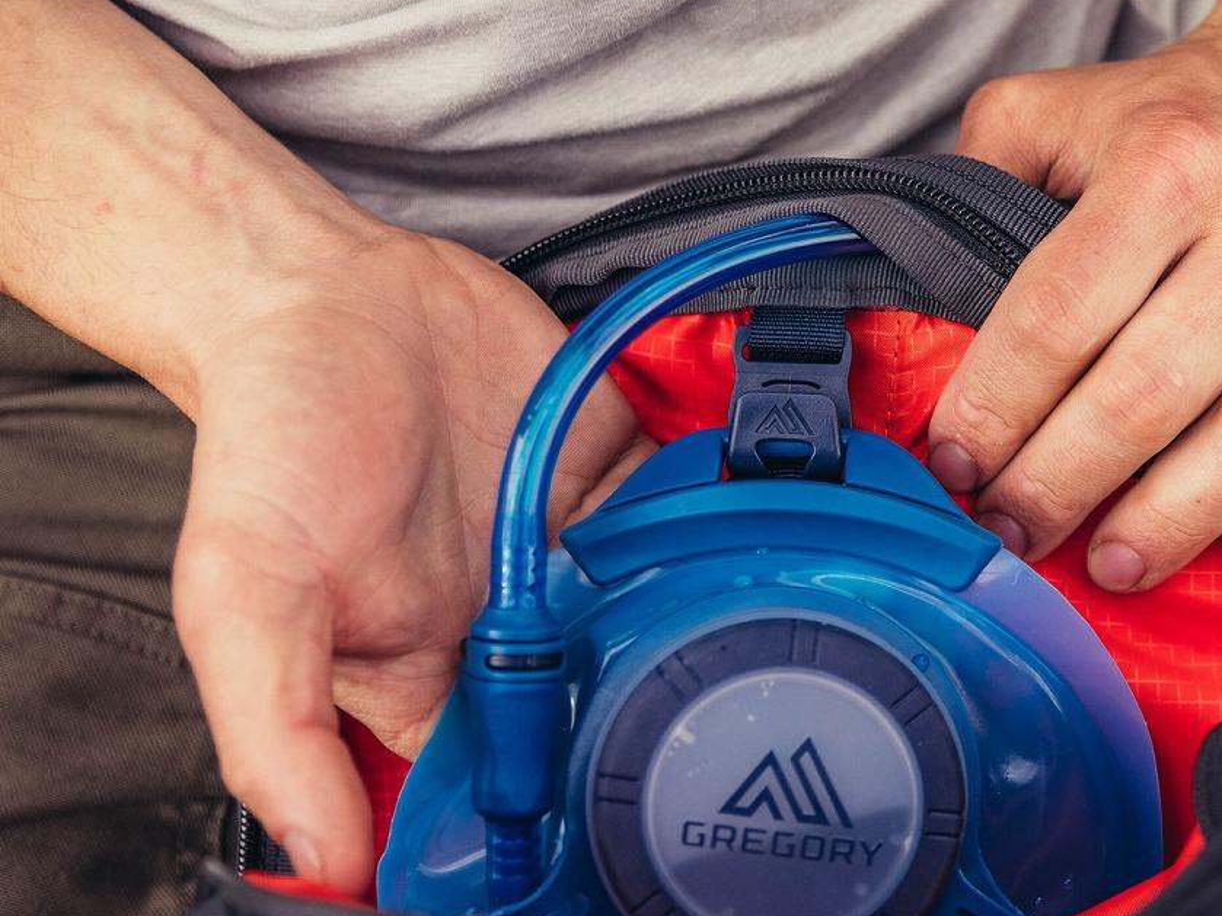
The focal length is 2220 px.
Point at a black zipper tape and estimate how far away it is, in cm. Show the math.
Location: (811, 178)
Edge pixels: (507, 261), (1047, 203)
Size in the image = √((1047 − 507)² + (261 − 203)²) = 543 px
Physical size ≈ 13.8 cm
Distance from the camera = focal length × physical size / size in the image = 2220 × 13.8 / 543 = 56.4 cm
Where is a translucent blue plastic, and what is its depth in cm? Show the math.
Location: (733, 577)
Edge pixels: (484, 616), (1145, 734)
Size in the image = √((1145 − 484)² + (734 − 616)²) = 671 px
Physical size ≈ 16.2 cm
Distance from the camera = focal length × physical size / size in the image = 2220 × 16.2 / 671 = 53.6 cm
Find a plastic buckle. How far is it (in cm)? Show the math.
Location: (788, 415)
Edge pixels: (785, 476), (790, 361)
Size in the image = √((790 − 785)² + (476 − 361)²) = 115 px
Physical size ≈ 2.8 cm
Distance from the camera = focal length × physical size / size in the image = 2220 × 2.8 / 115 = 54.1 cm
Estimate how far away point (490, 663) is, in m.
0.509
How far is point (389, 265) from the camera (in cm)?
58.7
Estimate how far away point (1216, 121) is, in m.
0.587
